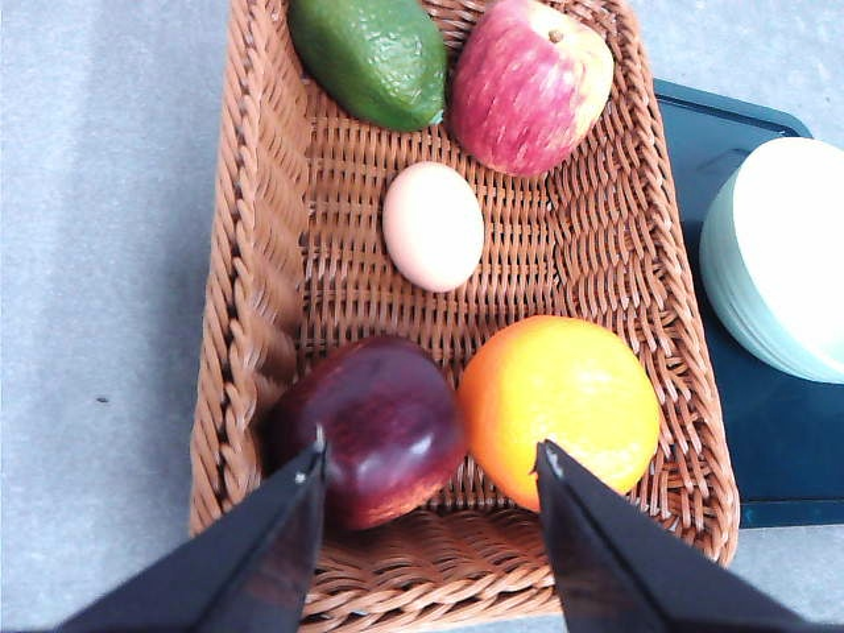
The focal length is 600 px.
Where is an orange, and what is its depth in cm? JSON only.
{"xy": [558, 379], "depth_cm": 21.7}
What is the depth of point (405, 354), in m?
0.203
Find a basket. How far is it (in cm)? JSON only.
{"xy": [584, 240], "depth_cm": 30.0}
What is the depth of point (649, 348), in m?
0.264
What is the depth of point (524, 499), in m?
0.222
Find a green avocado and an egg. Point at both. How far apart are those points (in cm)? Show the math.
Green avocado: at (373, 52), depth ~ 25.3 cm
Egg: at (431, 216), depth ~ 24.9 cm
Offset across the image ~ 7.4 cm
Depth offset = 25.3 - 24.9 = 0.4 cm
Total distance = sqrt(offset across the image**2 + depth offset**2) = sqrt(7.4**2 + 0.4**2) = 7.4 cm
